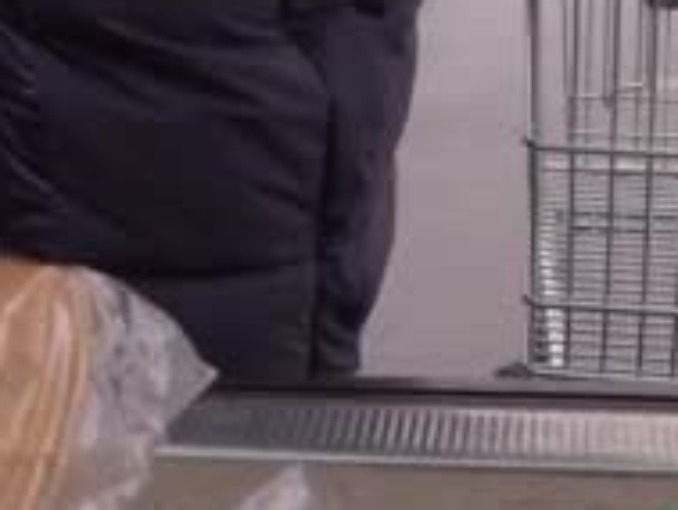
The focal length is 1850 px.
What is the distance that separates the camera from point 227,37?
1.35 metres

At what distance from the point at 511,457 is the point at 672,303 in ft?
2.46

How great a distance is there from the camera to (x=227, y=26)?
52.9 inches

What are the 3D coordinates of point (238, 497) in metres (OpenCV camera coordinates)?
(-0.06, 0.16, 1.23)

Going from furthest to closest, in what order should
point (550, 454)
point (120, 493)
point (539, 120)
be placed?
1. point (539, 120)
2. point (550, 454)
3. point (120, 493)

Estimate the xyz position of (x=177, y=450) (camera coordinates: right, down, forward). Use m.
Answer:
(-0.11, 0.13, 1.27)

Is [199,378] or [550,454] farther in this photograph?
[550,454]

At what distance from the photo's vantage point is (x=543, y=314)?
2.04 metres

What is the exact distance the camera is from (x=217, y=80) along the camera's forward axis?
4.46 ft

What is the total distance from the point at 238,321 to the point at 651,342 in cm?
79

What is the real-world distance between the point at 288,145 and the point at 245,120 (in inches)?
2.2

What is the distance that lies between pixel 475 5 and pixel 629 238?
3850mm

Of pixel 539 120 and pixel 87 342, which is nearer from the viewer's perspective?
pixel 87 342

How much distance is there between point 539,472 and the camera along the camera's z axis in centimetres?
126

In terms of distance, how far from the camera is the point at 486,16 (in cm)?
576

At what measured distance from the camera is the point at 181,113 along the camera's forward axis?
1.36 metres

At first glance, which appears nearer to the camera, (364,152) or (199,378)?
(199,378)

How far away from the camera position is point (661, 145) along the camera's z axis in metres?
1.87

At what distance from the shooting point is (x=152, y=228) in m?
1.42

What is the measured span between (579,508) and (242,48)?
42 cm

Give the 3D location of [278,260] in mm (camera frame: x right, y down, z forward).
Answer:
(-48, 4, 1478)

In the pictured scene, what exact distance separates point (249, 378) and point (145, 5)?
1.00ft

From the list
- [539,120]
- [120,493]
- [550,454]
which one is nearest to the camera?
[120,493]
